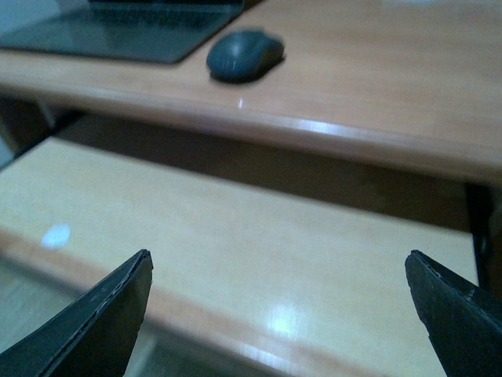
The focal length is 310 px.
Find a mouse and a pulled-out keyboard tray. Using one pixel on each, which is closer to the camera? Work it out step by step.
Mouse: at (242, 56), depth ≈ 30.1 cm
Pulled-out keyboard tray: at (236, 236), depth ≈ 26.7 cm
Compare the depths: 26.7 < 30.1
Answer: pulled-out keyboard tray
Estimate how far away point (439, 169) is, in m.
0.23
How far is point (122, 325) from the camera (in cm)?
8.2
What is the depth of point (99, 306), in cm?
7.3
